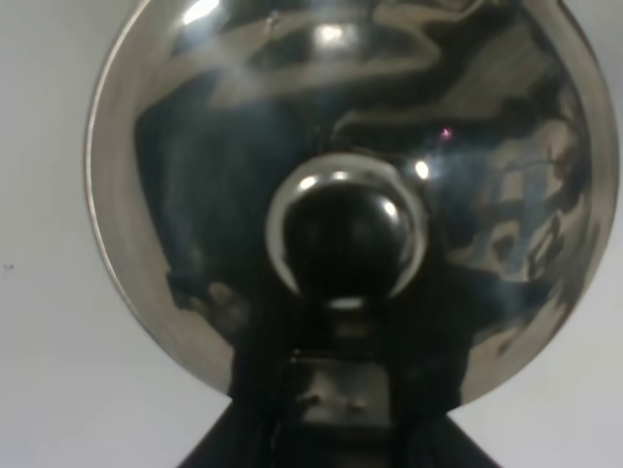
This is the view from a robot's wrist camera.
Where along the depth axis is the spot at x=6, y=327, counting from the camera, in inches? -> 10.8 in.
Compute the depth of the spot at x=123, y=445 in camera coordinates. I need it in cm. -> 28.9 cm.
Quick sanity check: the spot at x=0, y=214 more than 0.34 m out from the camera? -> No.
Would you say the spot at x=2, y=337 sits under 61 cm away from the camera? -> Yes.
